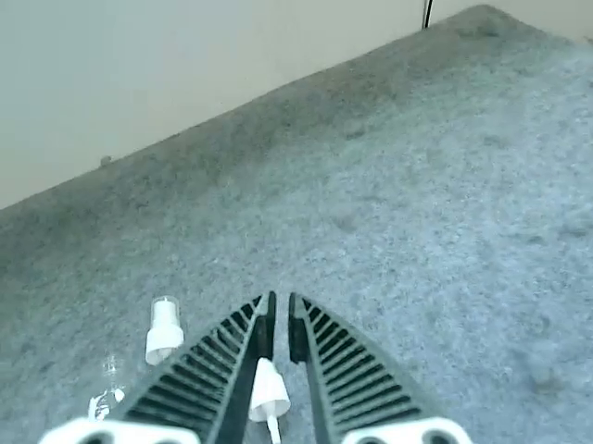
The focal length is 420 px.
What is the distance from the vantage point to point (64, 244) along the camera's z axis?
1.165ft

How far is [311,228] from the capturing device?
315 millimetres

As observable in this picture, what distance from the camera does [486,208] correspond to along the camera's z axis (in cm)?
29.6

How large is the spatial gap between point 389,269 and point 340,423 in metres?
0.205

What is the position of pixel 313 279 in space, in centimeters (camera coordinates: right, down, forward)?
(0.5, 3.9, 28.4)

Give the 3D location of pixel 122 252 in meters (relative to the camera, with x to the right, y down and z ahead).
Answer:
(-0.148, 0.024, 0.336)

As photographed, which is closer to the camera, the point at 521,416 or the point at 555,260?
the point at 521,416

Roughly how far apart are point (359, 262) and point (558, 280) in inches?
4.70

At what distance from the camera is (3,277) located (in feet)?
1.126

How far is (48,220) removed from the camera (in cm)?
38.1

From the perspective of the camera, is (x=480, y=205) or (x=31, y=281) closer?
(x=480, y=205)

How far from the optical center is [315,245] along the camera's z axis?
0.994 ft

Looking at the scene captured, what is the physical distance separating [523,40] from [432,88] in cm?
12.2

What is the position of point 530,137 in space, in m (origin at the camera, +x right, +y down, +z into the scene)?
(0.179, -0.068, 0.336)

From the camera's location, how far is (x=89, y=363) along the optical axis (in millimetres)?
274

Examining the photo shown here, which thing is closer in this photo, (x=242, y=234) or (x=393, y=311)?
(x=393, y=311)

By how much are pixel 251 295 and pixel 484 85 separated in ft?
0.962

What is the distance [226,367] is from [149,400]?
17 millimetres

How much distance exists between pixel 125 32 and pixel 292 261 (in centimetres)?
24.9

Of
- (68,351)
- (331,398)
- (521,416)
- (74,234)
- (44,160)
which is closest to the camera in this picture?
(331,398)

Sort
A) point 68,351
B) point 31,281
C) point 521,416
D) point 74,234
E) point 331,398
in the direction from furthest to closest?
point 74,234
point 31,281
point 68,351
point 521,416
point 331,398

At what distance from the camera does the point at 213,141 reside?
1.360 feet

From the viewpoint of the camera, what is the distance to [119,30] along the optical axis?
1.174 feet
